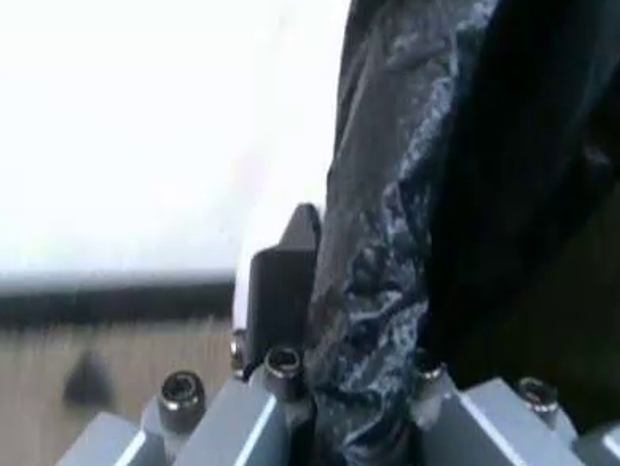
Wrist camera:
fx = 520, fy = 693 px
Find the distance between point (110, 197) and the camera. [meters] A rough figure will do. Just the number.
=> 0.42
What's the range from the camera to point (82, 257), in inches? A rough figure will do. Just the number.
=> 18
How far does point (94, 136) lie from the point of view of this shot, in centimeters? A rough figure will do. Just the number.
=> 38
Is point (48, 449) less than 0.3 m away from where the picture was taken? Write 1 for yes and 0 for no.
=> 0
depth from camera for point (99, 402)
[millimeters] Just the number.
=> 459
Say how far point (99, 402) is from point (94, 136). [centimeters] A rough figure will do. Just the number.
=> 19
